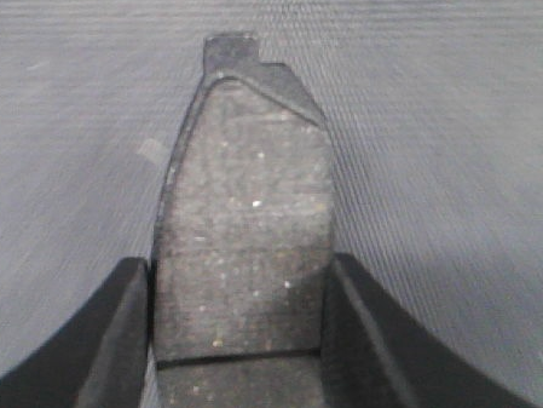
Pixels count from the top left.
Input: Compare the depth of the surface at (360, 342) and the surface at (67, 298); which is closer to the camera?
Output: the surface at (360, 342)
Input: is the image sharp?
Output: No, it's soft and a bit blurry overall.
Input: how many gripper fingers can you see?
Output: Two gripper fingers are visible, one on each side at the bottom.
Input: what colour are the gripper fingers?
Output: black or dark grey
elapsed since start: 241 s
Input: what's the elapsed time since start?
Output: 241 s
